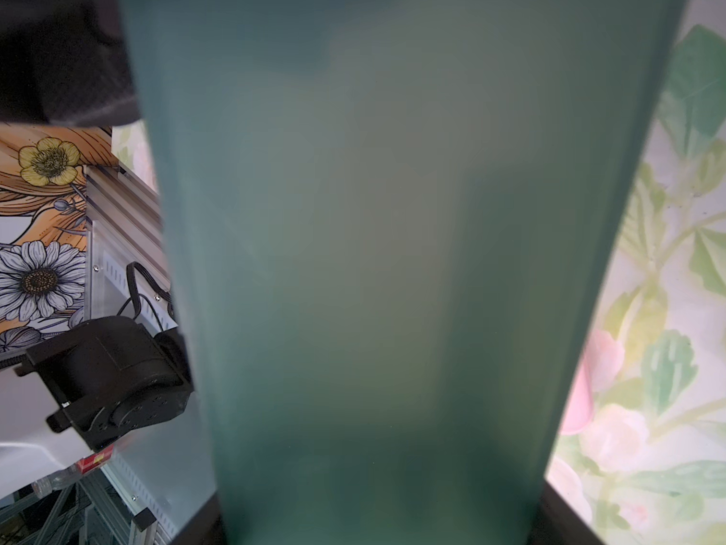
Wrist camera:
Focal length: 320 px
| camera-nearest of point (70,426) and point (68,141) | point (70,426) |
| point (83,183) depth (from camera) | 463 mm |
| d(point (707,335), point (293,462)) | 220 mm |
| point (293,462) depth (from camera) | 64 mm |
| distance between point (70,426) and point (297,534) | 248 mm |
